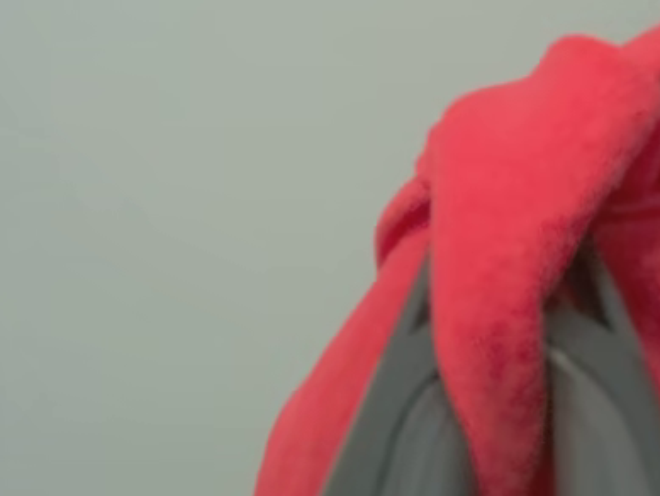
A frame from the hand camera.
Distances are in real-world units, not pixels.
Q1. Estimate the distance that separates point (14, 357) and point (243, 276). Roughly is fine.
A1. About 0.13 meters.

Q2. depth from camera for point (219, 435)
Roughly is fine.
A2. About 0.55 meters.

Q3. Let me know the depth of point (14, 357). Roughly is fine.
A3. About 0.49 meters.

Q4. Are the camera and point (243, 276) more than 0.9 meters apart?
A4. No.

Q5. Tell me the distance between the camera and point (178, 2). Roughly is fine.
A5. About 0.50 meters.

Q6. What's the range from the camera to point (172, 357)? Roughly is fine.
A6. About 0.53 meters.

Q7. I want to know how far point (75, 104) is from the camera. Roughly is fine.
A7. About 0.49 meters.

